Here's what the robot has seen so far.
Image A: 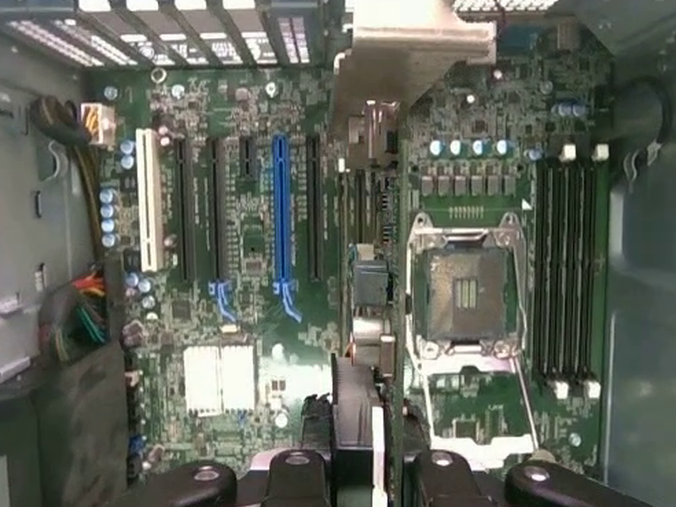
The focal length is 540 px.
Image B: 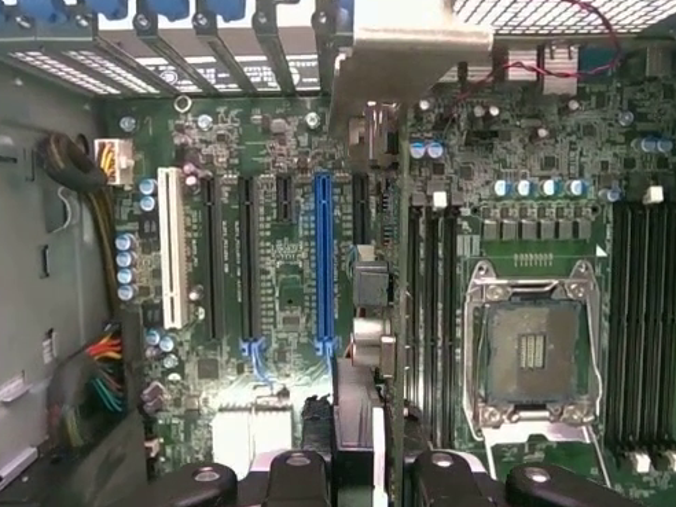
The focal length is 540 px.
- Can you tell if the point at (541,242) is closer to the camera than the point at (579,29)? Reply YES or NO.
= NO
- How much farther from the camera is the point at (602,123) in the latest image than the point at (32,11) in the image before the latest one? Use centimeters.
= 6.9
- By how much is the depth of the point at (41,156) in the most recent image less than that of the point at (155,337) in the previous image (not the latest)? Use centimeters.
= 11.5
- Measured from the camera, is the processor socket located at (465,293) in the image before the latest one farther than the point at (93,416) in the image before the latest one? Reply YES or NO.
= YES
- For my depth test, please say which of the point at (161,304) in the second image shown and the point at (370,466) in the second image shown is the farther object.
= point at (161,304) in the second image shown
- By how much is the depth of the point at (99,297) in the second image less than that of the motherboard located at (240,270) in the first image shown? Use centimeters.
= 5.4
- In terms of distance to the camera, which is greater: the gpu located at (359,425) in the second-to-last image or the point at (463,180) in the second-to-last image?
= point at (463,180) in the second-to-last image
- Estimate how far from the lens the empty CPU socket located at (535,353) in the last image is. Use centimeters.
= 30.4
